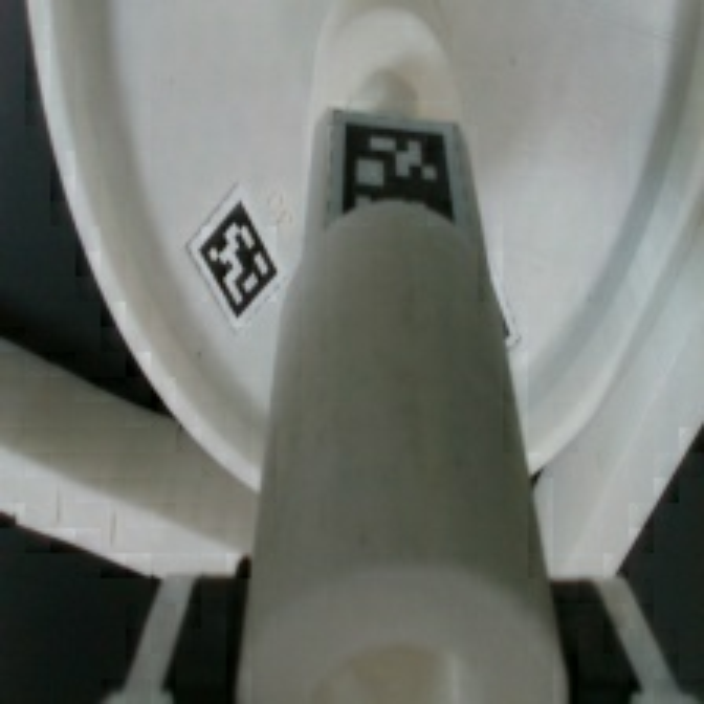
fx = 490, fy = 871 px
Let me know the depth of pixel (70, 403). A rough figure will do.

19 cm

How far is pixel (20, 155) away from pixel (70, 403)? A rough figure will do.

5 cm

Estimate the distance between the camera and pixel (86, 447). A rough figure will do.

19 cm

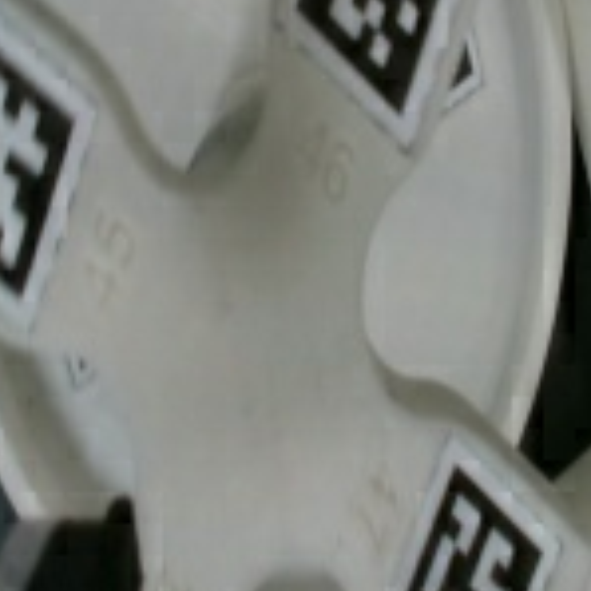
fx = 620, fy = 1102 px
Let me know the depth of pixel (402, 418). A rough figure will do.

11 cm

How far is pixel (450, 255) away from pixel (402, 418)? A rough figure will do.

12 cm

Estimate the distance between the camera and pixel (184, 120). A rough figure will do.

21 cm

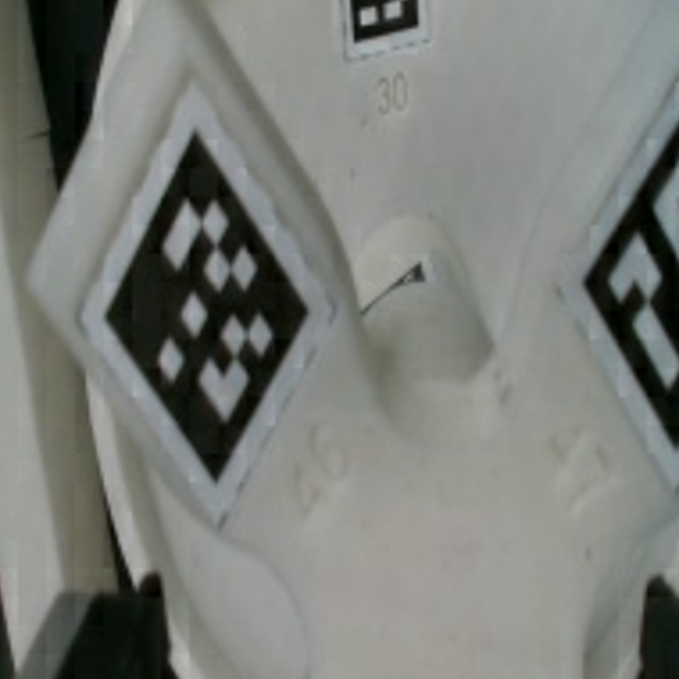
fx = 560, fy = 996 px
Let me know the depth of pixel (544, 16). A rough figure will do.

17 cm

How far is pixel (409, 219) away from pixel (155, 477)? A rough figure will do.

10 cm

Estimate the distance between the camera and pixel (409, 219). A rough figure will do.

18 cm

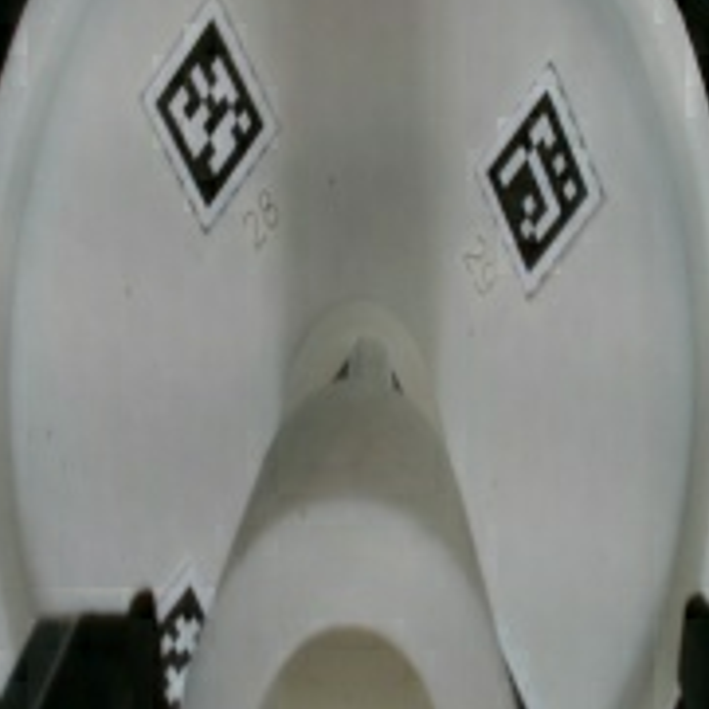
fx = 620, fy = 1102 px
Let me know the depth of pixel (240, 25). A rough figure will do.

16 cm

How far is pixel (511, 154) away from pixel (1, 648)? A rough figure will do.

15 cm

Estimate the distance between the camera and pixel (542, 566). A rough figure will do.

18 cm

